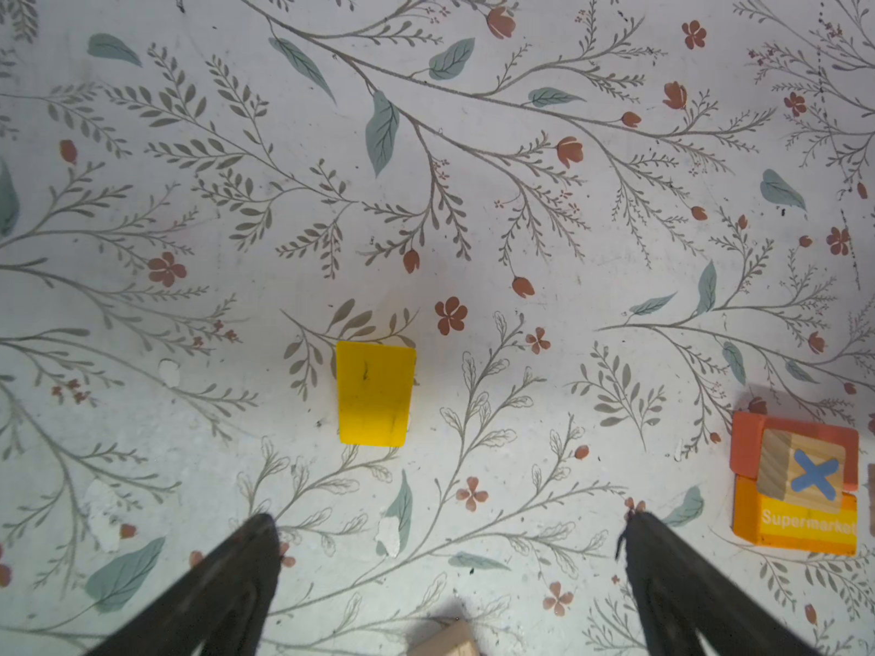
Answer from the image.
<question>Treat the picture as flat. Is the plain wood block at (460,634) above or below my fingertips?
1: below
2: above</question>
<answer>1: below</answer>
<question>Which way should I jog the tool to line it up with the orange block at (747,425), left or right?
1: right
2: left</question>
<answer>1: right</answer>
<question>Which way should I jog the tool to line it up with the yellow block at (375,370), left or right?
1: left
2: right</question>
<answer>1: left</answer>
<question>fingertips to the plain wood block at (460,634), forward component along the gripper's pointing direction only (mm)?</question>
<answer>25 millimeters.</answer>
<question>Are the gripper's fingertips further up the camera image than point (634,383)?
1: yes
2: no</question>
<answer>2: no</answer>
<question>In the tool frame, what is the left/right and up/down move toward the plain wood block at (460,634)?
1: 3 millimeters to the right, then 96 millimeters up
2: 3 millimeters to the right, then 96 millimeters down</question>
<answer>2: 3 millimeters to the right, then 96 millimeters down</answer>
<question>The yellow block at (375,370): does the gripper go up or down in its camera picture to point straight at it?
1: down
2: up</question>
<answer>2: up</answer>
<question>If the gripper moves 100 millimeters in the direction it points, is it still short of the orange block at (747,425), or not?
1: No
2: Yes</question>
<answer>1: No</answer>
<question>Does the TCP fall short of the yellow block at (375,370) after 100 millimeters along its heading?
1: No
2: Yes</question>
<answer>1: No</answer>
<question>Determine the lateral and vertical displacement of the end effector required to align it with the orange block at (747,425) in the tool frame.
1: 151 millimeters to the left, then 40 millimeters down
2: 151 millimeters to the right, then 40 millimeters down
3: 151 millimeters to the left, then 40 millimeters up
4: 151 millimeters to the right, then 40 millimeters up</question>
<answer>2: 151 millimeters to the right, then 40 millimeters down</answer>
